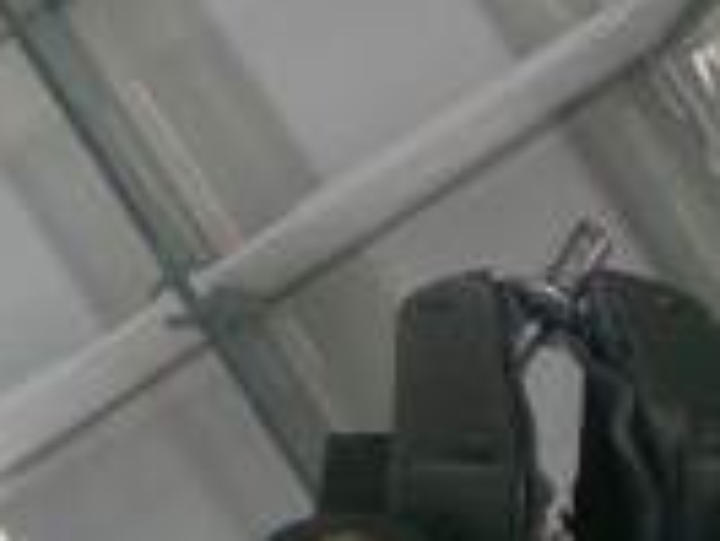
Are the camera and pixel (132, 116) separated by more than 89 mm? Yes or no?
Yes.
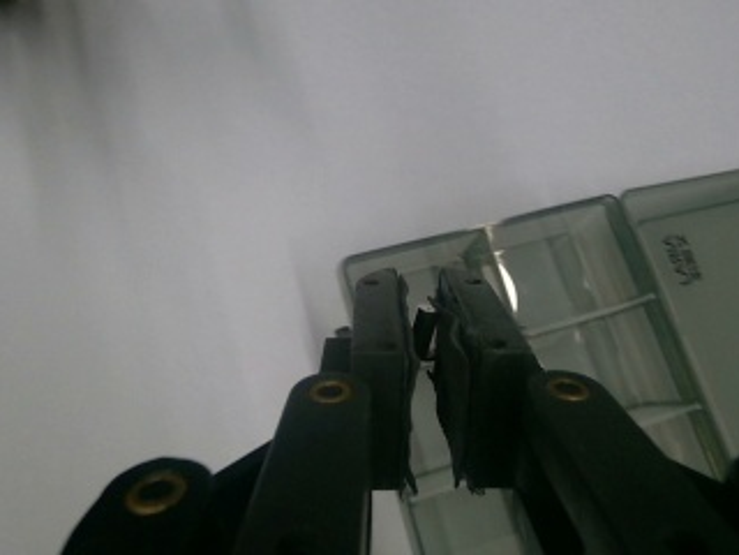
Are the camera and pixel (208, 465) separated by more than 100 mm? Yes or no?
Yes.
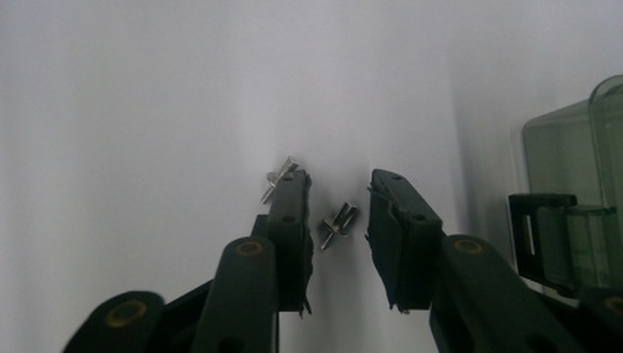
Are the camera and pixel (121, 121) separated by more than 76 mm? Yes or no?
Yes.
